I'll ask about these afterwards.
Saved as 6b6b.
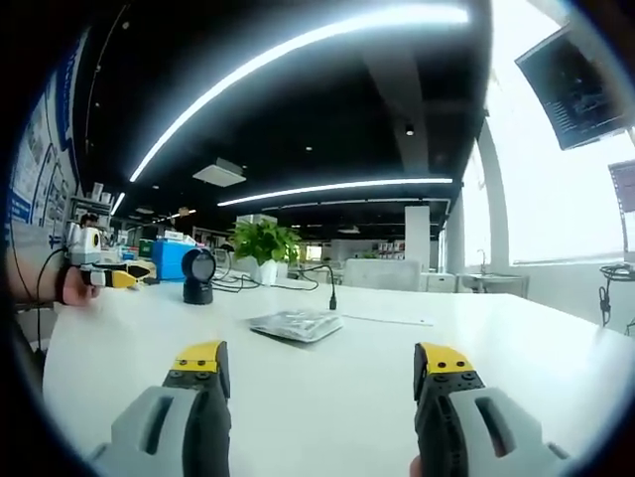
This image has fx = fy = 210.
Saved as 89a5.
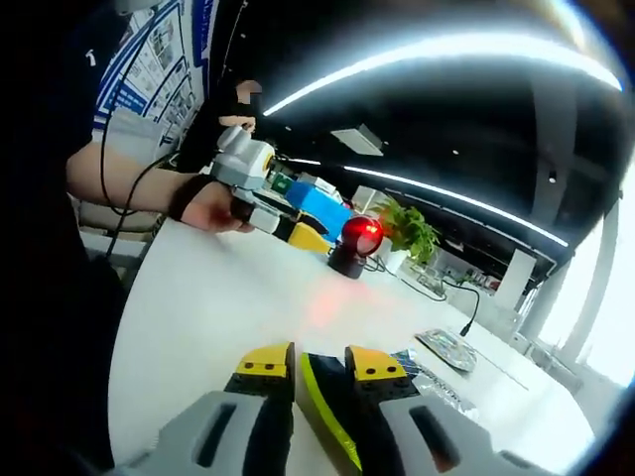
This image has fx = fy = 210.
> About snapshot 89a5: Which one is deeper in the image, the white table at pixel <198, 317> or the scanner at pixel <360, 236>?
the scanner
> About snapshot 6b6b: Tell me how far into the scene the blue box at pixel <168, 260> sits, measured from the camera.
approx. 0.60 m
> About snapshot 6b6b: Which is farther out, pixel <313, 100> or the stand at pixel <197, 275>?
pixel <313, 100>
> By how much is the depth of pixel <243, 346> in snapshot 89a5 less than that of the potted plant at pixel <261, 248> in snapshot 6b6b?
0.80 m
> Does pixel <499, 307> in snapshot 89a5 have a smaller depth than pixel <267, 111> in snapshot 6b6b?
yes
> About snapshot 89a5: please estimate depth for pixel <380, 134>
approx. 3.50 m
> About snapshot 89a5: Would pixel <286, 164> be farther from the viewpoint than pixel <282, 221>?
yes
